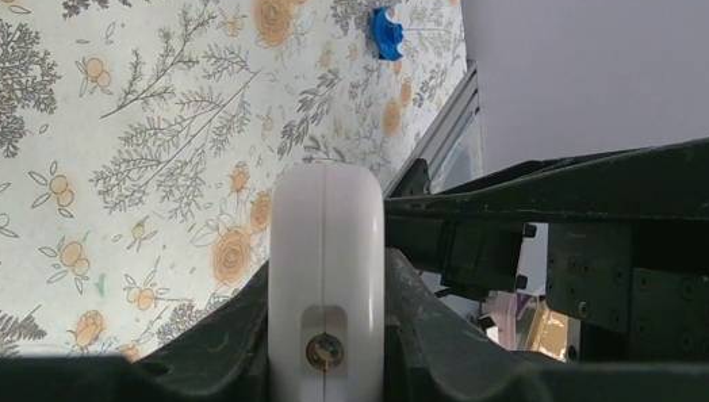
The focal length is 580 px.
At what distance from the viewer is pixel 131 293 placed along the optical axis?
1.091ft

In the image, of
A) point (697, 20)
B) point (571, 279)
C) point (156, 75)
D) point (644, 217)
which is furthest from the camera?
point (697, 20)

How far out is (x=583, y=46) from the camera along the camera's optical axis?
72.7 centimetres

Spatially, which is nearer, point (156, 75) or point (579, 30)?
point (156, 75)

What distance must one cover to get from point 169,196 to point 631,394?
0.339 metres

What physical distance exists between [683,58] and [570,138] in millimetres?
181

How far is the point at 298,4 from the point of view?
0.432m

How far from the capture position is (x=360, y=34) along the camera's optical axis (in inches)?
20.48

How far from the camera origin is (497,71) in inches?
31.67

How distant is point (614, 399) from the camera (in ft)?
0.113

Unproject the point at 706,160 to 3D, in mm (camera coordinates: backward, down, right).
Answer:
(-148, -10, 90)

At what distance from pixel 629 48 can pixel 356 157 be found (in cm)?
39.6

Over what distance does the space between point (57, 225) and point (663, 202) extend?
0.263 metres

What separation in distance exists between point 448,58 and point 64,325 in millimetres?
559

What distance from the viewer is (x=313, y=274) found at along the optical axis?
0.083 m

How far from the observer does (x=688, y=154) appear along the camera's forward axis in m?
0.152

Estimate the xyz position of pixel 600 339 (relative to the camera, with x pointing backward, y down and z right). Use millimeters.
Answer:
(-212, 50, 89)

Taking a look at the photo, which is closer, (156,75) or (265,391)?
(265,391)

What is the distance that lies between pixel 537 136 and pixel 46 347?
711 millimetres

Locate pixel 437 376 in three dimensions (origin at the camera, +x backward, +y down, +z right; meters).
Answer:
(-0.073, 0.022, 0.010)

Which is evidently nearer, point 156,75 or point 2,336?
point 2,336

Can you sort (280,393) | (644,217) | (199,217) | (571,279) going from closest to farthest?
(280,393), (644,217), (571,279), (199,217)

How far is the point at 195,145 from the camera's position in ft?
1.182
